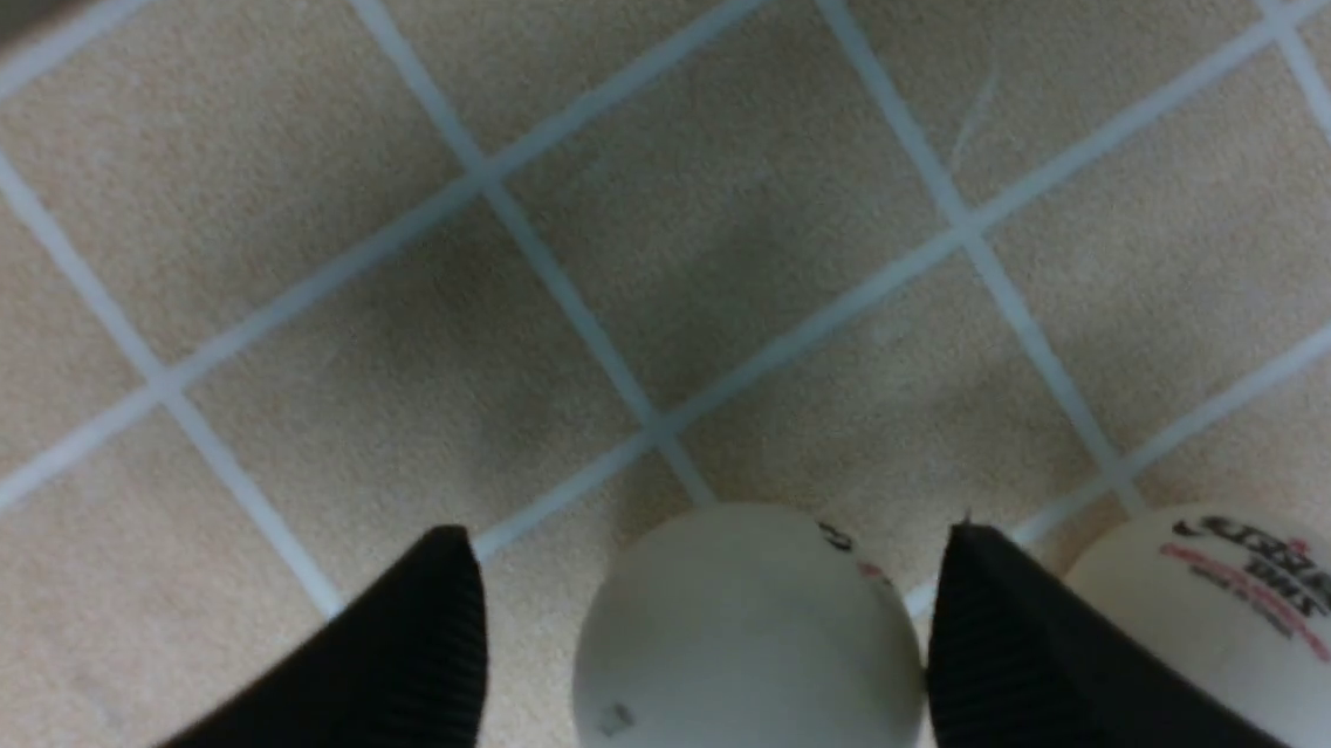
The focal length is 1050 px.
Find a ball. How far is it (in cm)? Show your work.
Pixel: (749, 644)
Edges: (583, 625), (911, 625)
Apparent span = 911 - 583 = 328 px
Real span: about 3.5 cm
Distance = focal length * real span / apparent span = 1050 * 3.5 / 328 = 11.2 cm
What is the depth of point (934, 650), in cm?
11.7
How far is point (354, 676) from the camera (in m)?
0.084
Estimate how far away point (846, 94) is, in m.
0.133
